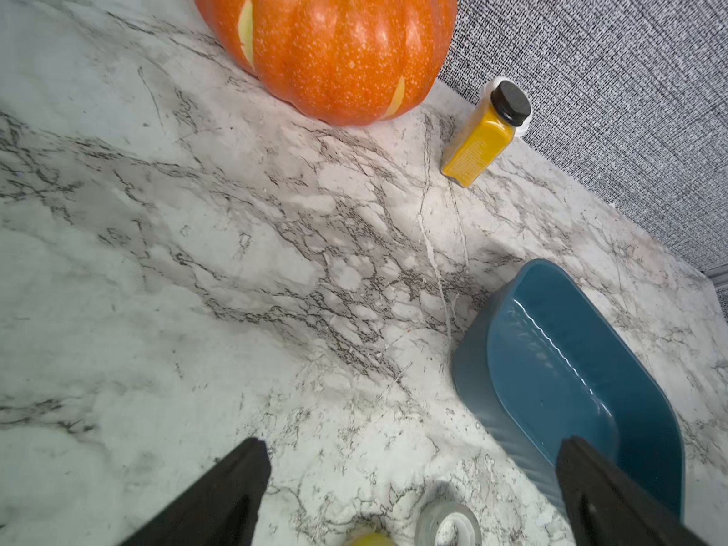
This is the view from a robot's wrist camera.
**Which is nearer the gripper: the yellow bottle at pixel [503, 110], or the greyish tape roll at pixel [445, 513]?
[a] the yellow bottle [b] the greyish tape roll**
[b]

